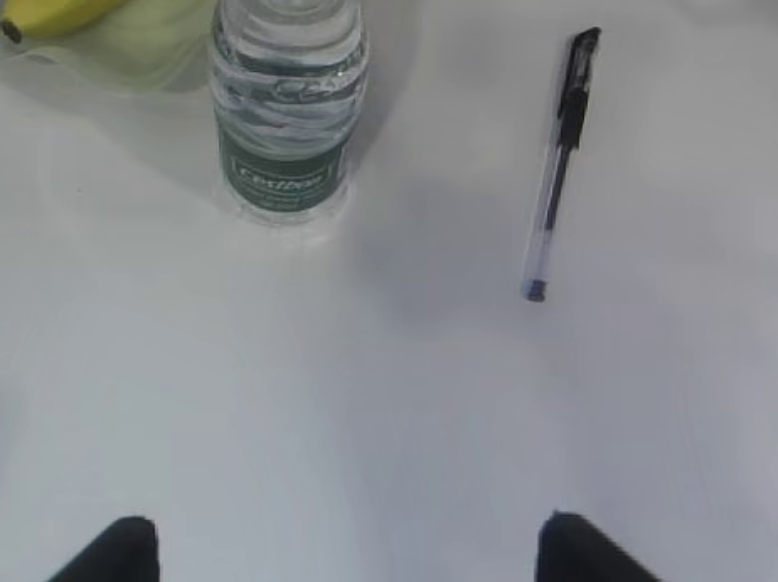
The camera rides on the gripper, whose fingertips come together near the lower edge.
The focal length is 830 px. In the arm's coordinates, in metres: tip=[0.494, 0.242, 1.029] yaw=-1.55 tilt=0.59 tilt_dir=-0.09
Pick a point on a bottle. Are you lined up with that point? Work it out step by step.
Bottle: at (290, 39)
Where the gripper would land: (296, 555)
Gap right in the picture ≈ -0.010 m
Gap up in the picture ≈ 0.165 m
Picture right, in the arm's axes = (cos(yaw), sin(yaw)) = (cos(-1.55), sin(-1.55)) = (0.021, -1.000)
Picture up, in the arm's axes = (-sin(yaw), cos(yaw)) = (1.000, 0.021)
Move = gap right × picture right + gap up × picture up = -0.010 × (0.021, -1.000) + 0.165 × (1.000, 0.021) = (0.165, 0.013) m
New position = tip + move = (0.494, 0.242) + (0.165, 0.013) = (0.659, 0.255) m
Length of the move = √(0.165² + 0.013²) = 0.166 m
Lined up (within 0.02 m)? 0.166 ≥ 0.02, so no
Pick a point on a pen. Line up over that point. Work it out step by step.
Pen: at (581, 47)
Where the gripper would land: (296, 555)
Gap right in the picture ≈ 0.141 m
Gap up in the picture ≈ 0.255 m
Picture right, in the arm's axes = (cos(yaw), sin(yaw)) = (cos(-1.55), sin(-1.55)) = (0.021, -1.000)
Picture up, in the arm's axes = (-sin(yaw), cos(yaw)) = (1.000, 0.021)
Move = gap right × picture right + gap up × picture up = 0.141 × (0.021, -1.000) + 0.255 × (1.000, 0.021) = (0.258, -0.136) m
New position = tip + move = (0.494, 0.242) + (0.258, -0.136) = (0.752, 0.106) m
Length of the move = √(0.258² + (-0.136)²) = 0.292 m
Lined up to begin with (within 0.02 m)? 0.292 ≥ 0.02, so no
